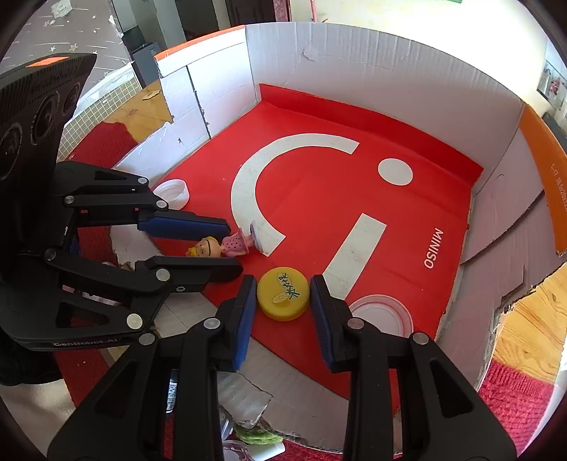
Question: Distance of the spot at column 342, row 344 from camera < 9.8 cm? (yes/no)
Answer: Yes.

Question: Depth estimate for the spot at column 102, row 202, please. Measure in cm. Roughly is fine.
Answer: It's about 9 cm away.

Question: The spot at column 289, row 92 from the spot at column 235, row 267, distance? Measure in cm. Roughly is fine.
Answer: Roughly 18 cm.

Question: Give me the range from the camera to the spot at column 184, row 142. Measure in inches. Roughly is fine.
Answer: I'd say 7 in.

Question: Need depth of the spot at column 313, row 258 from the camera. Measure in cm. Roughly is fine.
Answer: Depth: 13 cm.

